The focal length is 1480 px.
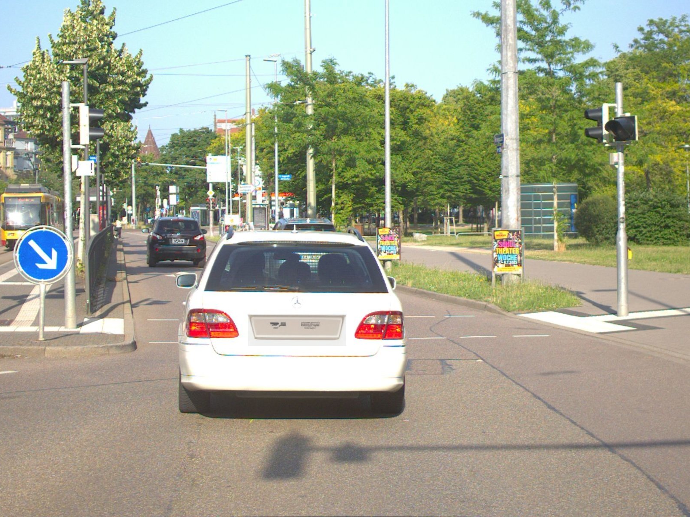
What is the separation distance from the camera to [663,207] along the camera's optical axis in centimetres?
5603

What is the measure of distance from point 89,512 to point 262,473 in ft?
5.15

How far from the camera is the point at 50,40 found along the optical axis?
112ft

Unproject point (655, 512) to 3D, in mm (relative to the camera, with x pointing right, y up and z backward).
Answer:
(1653, -1344, -7880)

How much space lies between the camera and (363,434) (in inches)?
416

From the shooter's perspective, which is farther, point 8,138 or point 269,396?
point 8,138

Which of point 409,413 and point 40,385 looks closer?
point 409,413

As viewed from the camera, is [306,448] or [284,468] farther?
[306,448]

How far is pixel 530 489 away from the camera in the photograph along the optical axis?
8.40 m

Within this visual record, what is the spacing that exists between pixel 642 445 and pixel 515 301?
48.3 feet

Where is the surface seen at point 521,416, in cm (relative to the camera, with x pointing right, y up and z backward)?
(139, -124, -1164)

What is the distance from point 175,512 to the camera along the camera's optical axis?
7.58 m

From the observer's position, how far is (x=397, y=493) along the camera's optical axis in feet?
27.2

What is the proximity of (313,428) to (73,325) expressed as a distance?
10377 millimetres

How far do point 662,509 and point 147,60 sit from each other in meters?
27.3

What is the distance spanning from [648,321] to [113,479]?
13287 millimetres

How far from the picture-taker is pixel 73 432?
10488 mm

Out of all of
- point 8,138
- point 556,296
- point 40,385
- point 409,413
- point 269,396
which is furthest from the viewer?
point 556,296

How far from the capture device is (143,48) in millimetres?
33762

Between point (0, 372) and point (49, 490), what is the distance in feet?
20.9

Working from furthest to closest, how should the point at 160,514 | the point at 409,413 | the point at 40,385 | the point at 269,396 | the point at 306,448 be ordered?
1. the point at 40,385
2. the point at 409,413
3. the point at 269,396
4. the point at 306,448
5. the point at 160,514

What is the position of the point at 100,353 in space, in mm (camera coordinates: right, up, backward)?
(-2734, -1055, -16522)

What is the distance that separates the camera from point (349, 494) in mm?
8263
